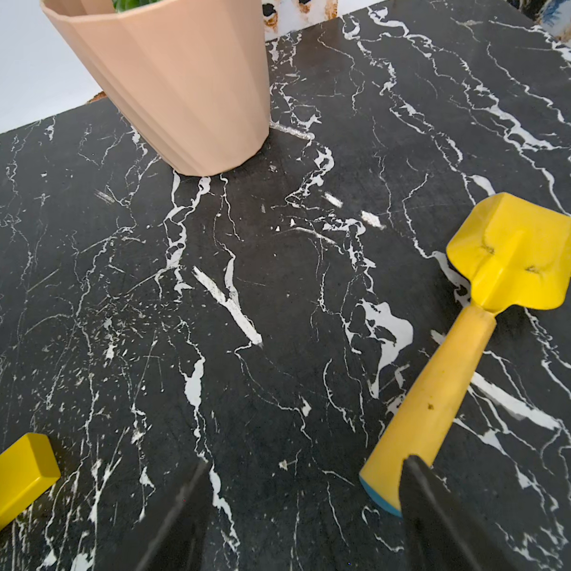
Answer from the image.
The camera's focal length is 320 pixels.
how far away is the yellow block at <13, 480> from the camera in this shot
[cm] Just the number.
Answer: 17.3
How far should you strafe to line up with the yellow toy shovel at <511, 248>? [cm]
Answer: right 11.5
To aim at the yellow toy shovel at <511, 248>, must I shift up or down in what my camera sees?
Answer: up
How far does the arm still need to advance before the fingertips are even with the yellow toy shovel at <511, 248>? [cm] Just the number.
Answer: 11.0
